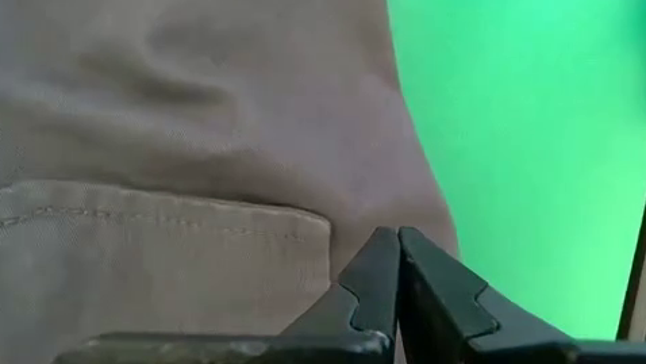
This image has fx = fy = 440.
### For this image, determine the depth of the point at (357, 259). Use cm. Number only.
8.4

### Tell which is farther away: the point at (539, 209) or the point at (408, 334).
point at (539, 209)

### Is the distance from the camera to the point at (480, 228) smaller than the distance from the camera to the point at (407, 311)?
No.

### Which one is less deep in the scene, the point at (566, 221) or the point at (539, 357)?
point at (539, 357)

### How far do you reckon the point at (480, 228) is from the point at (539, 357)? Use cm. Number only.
13.6

